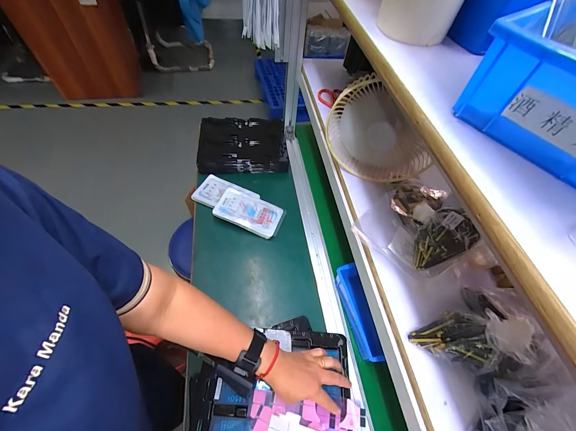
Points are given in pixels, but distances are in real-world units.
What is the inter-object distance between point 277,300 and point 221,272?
151mm

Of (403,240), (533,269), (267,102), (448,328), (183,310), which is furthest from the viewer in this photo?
(267,102)

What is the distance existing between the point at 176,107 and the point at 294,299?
2048 mm

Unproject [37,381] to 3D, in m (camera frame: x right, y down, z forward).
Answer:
(-0.177, 0.118, 0.186)

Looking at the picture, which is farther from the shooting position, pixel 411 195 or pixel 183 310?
pixel 411 195

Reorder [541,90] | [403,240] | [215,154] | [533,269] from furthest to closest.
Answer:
[215,154]
[403,240]
[541,90]
[533,269]

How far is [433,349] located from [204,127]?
842 millimetres

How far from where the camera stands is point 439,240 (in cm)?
39.4

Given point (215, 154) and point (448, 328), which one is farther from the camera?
point (215, 154)

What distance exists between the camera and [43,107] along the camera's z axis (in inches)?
76.41

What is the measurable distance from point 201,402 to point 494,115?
1.880ft

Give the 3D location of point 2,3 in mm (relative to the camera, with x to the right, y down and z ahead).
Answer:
(-1642, -1223, 1508)

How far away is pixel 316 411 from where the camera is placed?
458mm

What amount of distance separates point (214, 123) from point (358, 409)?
87.3 centimetres

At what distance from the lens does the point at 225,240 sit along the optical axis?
2.224 feet

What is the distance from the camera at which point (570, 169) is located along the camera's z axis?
6.72 inches

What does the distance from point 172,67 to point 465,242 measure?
266.2 centimetres

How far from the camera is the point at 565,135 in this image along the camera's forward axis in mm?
165

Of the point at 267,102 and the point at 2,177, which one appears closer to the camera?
the point at 2,177

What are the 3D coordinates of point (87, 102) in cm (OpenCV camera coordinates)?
(-149.5, -84.3, 195.3)

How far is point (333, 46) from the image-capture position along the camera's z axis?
7.755 feet

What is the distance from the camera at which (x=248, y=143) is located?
84.7cm

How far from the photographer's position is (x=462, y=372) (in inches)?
13.15
